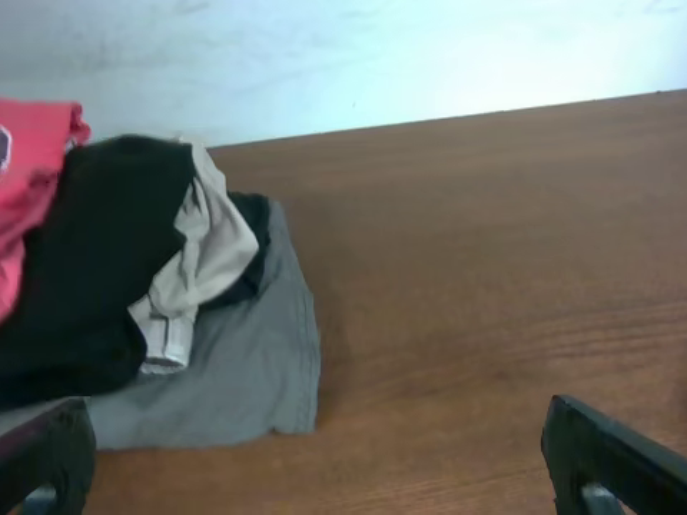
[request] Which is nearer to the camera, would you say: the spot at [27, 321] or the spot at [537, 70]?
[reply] The spot at [27, 321].
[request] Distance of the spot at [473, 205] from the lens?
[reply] Roughly 0.492m.
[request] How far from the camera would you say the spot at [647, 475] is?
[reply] Roughly 0.068m.
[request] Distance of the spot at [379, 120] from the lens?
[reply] Roughly 0.645m.
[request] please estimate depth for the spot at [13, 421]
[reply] Roughly 0.235m.
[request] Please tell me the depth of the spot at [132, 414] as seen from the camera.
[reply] Roughly 0.252m.
